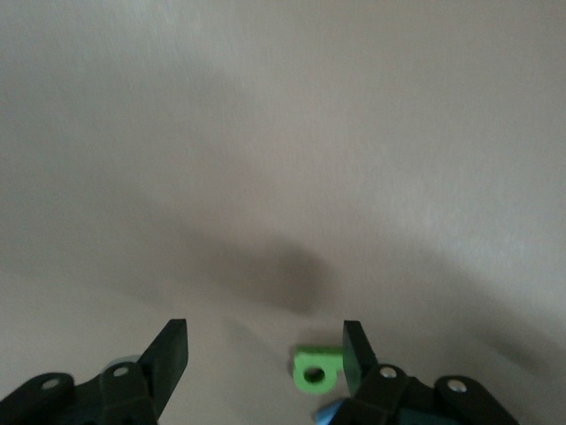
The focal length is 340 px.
depth to pixel 67,406: 10.0 cm
point-to-point distance pixel 325,288–the green p-shaped letter at 315,367: 4.7 cm
pixel 67,406 distance from pixel 361,22: 18.7 cm
the green p-shaped letter at 315,367 observed depth: 19.0 cm
line length pixel 60,361 to pixel 166,191: 11.6 cm
pixel 325,288 depth: 18.4 cm
pixel 361,22 camera depth: 16.0 cm
pixel 309,237 depth (from camera): 17.8 cm
